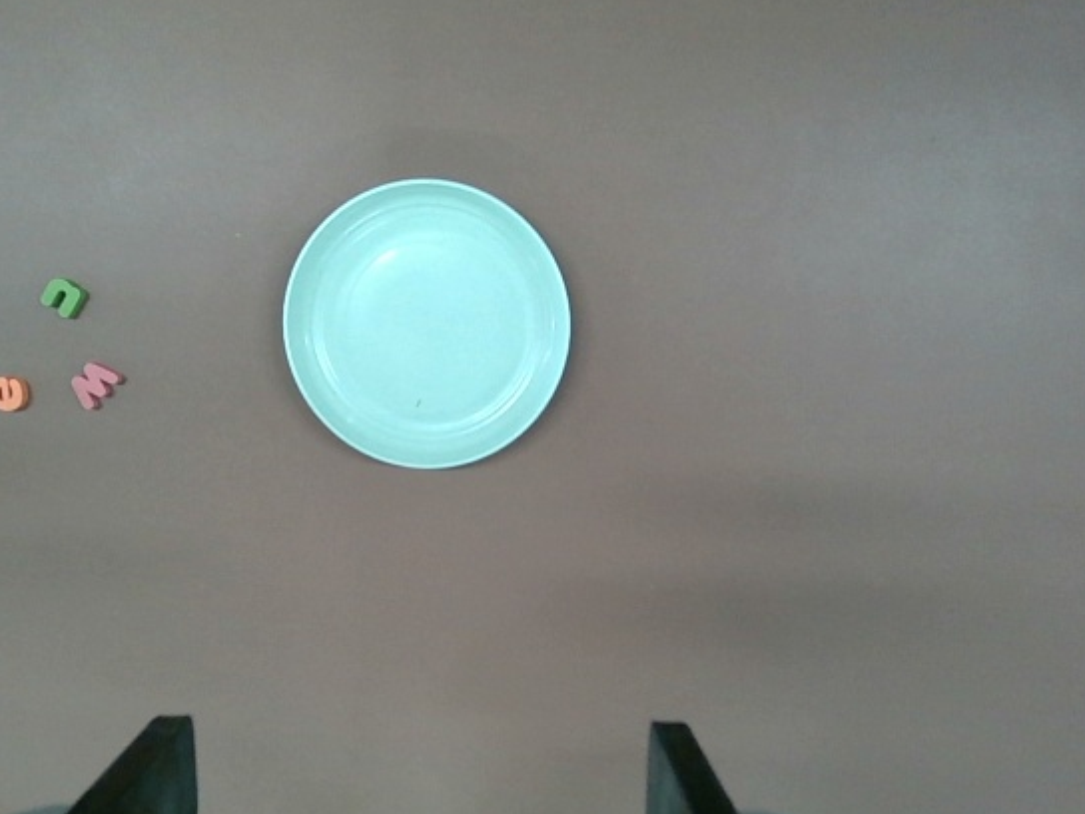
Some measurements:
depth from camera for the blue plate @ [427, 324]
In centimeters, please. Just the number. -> 55.5
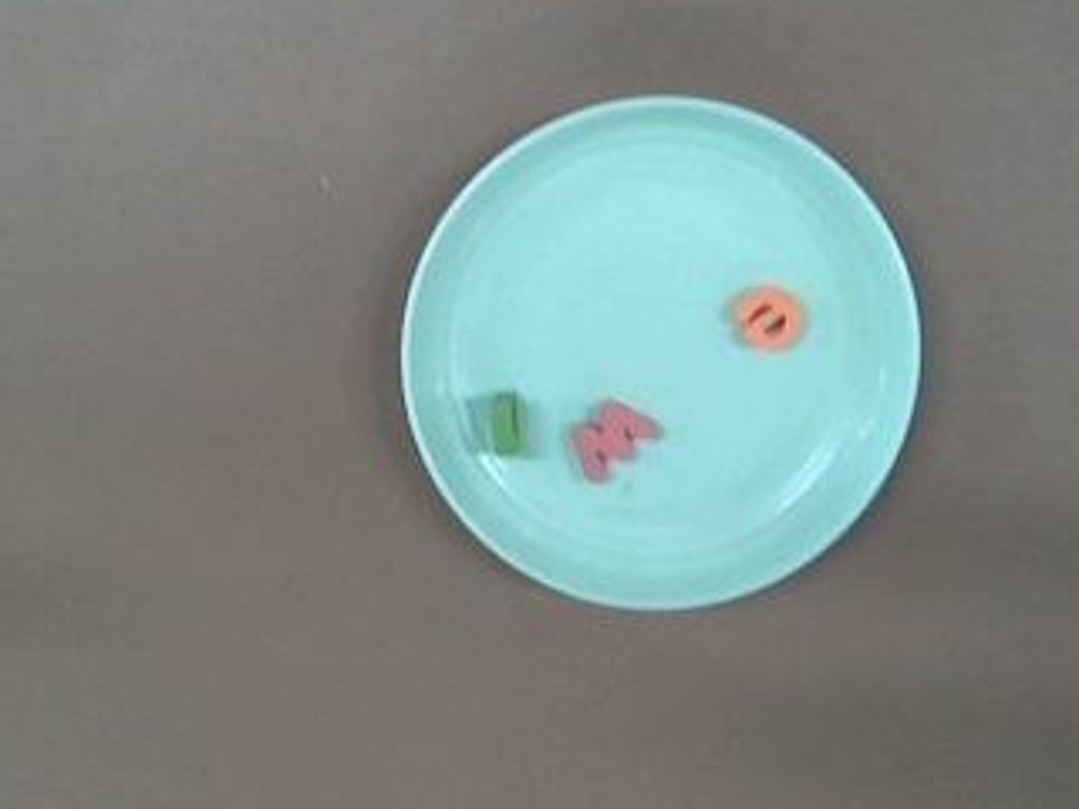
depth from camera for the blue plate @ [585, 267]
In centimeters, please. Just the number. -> 51.8
